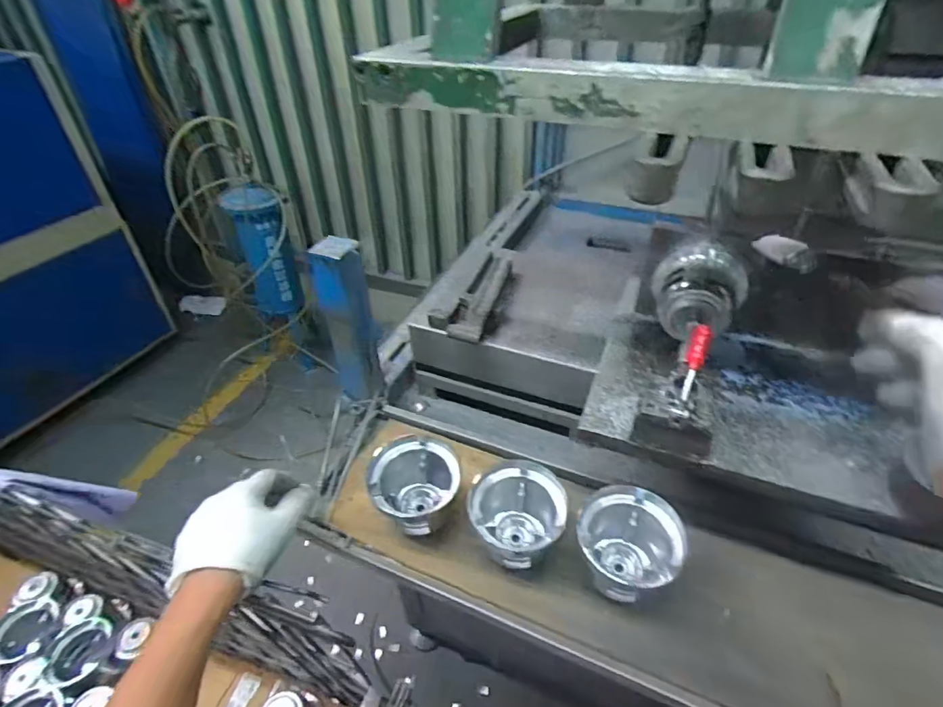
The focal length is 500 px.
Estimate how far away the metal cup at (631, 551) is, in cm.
46.9
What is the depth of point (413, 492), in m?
0.491
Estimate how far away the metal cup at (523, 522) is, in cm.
49.8
